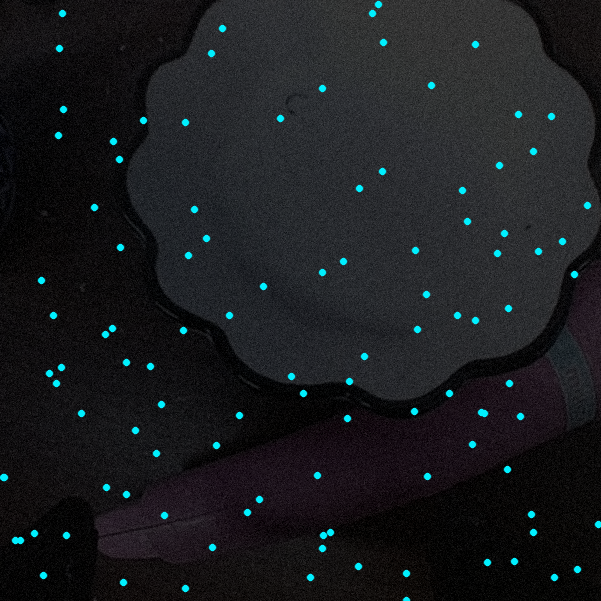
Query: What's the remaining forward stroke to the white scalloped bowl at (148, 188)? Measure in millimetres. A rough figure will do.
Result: 61 millimetres ahead.
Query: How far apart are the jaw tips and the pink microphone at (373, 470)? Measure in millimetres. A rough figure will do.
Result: My estimate: 32 millimetres.
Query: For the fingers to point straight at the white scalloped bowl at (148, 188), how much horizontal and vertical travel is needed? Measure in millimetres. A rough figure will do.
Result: 33 millimetres to the left and 68 millimetres up to line up with the white scalloped bowl at (148, 188).
